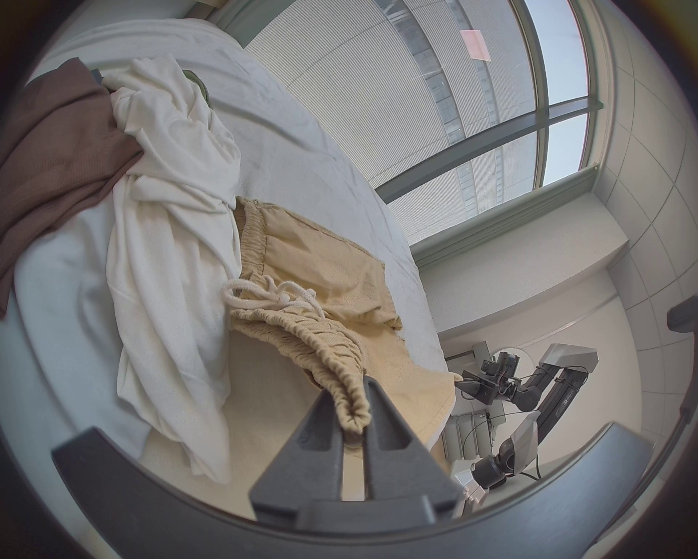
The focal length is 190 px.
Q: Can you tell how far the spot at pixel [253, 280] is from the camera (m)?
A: roughly 0.174 metres
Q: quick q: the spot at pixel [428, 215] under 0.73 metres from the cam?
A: no
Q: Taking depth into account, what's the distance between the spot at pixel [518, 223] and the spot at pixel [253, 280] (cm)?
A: roughly 250.2 centimetres
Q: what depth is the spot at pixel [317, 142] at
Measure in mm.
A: roughly 611 millimetres
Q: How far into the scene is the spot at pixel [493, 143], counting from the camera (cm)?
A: roughly 97.5 centimetres
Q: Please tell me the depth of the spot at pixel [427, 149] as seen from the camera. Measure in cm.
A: roughly 116.3 centimetres
